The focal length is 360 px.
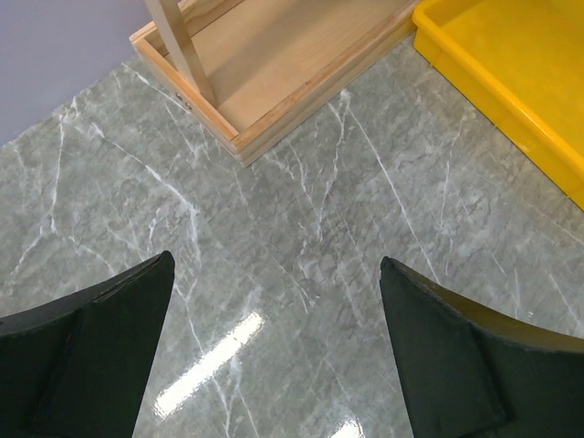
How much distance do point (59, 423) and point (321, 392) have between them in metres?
0.353

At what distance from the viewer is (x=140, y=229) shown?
1.490ft

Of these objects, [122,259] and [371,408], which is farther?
[122,259]

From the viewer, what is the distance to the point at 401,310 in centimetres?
11.8

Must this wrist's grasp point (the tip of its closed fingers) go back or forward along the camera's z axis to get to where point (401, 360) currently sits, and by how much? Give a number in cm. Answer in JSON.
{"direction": "back", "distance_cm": 2.8}

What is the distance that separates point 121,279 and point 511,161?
1.646ft

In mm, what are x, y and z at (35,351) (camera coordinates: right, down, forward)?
(-51, 26, 70)

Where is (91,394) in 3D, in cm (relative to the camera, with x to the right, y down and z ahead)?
(-5.0, 4.4, 8.9)

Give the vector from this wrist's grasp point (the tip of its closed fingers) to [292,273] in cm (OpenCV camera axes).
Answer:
(0.8, 4.5, 28.2)

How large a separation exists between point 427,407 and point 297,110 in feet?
1.343

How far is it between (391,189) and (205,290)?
265 mm

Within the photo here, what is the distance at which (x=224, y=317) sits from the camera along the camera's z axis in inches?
16.48

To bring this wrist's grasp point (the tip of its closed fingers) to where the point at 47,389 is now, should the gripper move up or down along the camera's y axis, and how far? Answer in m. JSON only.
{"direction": "down", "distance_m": 0.017}

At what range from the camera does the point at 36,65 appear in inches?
18.14

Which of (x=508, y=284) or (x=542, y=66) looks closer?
(x=508, y=284)

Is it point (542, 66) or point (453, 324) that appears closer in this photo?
point (453, 324)

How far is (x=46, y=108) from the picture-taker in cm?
50.6

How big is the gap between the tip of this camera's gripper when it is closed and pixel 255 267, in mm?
291

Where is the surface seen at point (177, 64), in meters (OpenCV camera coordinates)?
(-0.135, -0.187, 0.423)

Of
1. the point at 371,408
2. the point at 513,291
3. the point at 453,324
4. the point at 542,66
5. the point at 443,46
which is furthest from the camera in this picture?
the point at 542,66

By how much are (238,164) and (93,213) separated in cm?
19.9

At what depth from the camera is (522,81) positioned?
1.636ft

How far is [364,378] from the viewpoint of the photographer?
1.289 feet

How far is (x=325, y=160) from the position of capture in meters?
0.475

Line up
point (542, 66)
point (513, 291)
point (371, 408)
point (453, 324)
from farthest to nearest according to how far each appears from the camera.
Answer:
point (542, 66) > point (513, 291) > point (371, 408) > point (453, 324)

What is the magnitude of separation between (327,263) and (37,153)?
0.426 meters

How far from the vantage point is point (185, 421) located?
38.7cm
